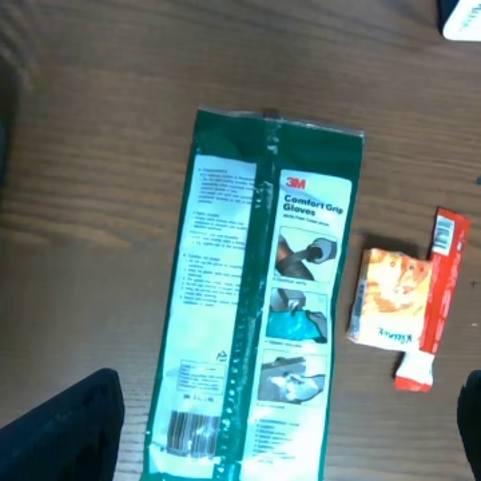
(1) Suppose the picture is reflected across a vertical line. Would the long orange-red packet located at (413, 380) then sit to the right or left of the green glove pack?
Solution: Left
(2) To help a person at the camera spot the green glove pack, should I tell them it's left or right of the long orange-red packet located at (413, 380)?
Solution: Left
